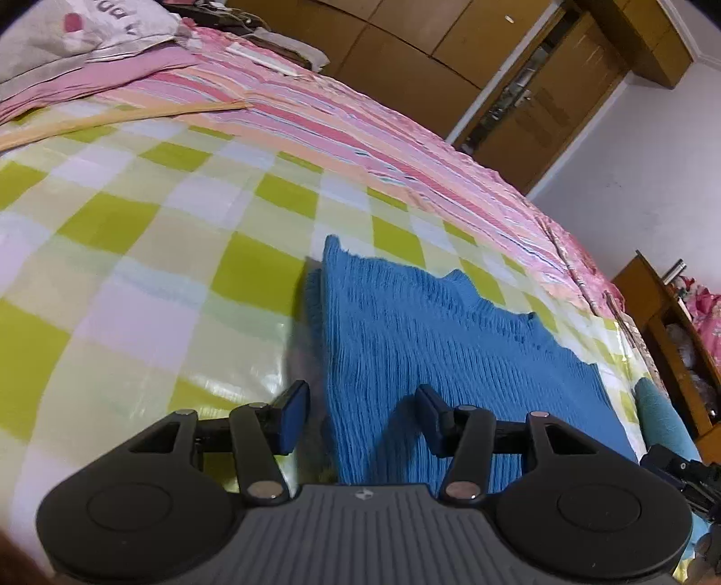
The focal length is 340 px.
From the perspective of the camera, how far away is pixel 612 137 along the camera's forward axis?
195.2 cm

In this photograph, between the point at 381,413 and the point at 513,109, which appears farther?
the point at 513,109

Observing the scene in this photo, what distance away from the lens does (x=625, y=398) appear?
401 millimetres

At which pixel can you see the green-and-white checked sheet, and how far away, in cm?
[135,269], 14.8 cm

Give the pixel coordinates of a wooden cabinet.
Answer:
[667,342]

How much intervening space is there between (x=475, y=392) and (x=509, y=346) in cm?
8.5

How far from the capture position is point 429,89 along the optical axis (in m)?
1.69

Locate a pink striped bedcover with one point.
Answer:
(361,126)

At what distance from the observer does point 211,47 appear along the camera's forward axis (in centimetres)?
55.4

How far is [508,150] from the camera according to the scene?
92.03 inches

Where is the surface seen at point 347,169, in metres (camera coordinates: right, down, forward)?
(-0.019, -0.178, 0.393)

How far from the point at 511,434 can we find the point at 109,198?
0.26m

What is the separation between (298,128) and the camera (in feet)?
1.43

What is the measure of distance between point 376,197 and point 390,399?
0.27 metres

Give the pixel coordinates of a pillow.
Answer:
(90, 35)

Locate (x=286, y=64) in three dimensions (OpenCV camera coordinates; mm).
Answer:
(-216, -706, 746)

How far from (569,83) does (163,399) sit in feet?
10.04

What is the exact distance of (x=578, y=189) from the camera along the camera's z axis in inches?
89.42

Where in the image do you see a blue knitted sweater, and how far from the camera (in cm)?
(427, 342), 19.9 cm

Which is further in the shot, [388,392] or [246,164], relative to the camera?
[246,164]

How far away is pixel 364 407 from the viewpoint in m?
0.15

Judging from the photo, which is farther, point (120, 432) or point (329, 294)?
point (329, 294)
